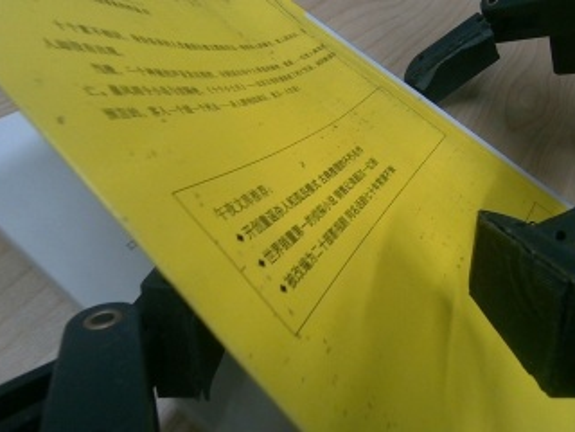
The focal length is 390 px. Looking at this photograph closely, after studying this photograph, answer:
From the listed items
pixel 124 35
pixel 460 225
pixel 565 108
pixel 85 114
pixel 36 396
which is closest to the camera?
pixel 36 396

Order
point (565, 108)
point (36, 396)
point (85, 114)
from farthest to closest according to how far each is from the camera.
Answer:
point (565, 108)
point (85, 114)
point (36, 396)

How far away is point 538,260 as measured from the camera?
67 millimetres

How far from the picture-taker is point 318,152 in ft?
0.38

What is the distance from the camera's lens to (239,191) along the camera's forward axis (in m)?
0.09

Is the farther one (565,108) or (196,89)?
(565,108)

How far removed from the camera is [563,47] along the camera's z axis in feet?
0.53

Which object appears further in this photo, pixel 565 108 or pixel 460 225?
pixel 565 108

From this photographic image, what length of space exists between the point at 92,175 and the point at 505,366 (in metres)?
0.10

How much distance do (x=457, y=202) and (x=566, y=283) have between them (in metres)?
0.08

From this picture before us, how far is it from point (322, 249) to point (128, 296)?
64 millimetres

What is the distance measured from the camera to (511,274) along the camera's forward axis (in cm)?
7.5

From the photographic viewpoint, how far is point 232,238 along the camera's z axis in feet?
0.27

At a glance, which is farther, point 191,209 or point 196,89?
point 196,89

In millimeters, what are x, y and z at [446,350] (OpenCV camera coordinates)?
(38, 32, 90)

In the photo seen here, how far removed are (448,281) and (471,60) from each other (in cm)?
11.7

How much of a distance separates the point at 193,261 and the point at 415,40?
193 millimetres

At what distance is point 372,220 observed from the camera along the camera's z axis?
106mm

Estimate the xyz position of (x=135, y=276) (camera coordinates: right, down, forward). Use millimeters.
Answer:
(-46, 18, 123)

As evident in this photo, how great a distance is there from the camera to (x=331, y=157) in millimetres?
117

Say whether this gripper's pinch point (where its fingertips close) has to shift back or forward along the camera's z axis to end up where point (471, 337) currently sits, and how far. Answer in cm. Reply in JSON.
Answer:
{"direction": "back", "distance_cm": 1.8}

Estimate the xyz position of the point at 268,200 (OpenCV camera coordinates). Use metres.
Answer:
(-0.004, -0.004, 0.093)

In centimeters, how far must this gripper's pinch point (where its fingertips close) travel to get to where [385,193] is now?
2.0

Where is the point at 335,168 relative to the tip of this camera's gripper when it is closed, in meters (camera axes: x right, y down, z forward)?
(-0.004, -0.021, 0.001)

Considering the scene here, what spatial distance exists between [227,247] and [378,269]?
39 mm

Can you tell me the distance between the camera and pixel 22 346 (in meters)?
0.11

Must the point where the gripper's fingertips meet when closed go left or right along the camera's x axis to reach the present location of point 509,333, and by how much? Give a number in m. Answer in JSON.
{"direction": "right", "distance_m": 0.028}
